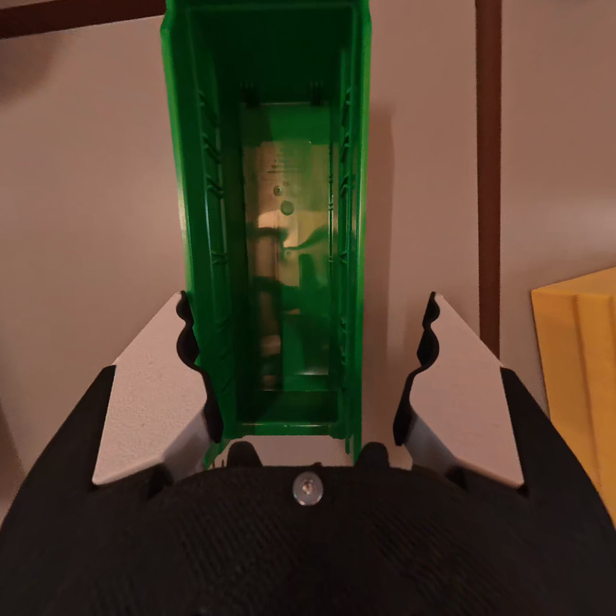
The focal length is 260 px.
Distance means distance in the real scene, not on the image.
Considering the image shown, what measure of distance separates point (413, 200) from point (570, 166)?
14.2cm

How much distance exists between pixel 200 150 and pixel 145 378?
5.32 inches

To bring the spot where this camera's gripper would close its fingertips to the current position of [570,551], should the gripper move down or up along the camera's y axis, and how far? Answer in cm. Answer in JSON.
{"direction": "down", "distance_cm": 5.7}

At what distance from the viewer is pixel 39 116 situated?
0.225m

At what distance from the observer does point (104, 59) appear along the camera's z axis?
21.8cm

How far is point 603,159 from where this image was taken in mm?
230

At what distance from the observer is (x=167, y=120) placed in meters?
0.225

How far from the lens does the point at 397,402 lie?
0.876 feet

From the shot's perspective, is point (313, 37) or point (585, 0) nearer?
point (313, 37)

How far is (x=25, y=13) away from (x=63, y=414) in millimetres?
360

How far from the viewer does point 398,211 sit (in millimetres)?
236

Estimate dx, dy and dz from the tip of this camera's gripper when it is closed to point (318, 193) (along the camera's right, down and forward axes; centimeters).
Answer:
(0.9, -8.3, 6.6)

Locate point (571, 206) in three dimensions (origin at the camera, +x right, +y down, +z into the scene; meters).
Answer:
(0.241, -0.093, 0.236)

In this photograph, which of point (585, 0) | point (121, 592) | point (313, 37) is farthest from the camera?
point (585, 0)

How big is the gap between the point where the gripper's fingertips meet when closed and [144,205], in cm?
19.0

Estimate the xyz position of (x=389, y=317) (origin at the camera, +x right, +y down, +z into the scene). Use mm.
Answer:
(80, 9, 252)

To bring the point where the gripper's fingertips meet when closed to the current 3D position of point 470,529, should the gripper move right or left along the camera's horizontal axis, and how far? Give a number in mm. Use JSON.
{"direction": "right", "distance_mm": 28}

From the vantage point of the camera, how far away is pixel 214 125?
0.550 feet

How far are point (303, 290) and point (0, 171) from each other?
0.962ft

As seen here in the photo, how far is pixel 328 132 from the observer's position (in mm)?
213

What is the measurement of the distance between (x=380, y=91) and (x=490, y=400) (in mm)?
257

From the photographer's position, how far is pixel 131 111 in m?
0.224

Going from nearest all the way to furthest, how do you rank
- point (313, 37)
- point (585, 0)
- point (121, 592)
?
point (121, 592), point (313, 37), point (585, 0)

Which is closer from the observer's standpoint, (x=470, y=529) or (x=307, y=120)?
(x=470, y=529)

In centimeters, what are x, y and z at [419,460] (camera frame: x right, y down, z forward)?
(3.0, 4.1, 6.9)

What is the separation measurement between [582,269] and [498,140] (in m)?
0.146

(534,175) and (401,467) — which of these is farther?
(401,467)
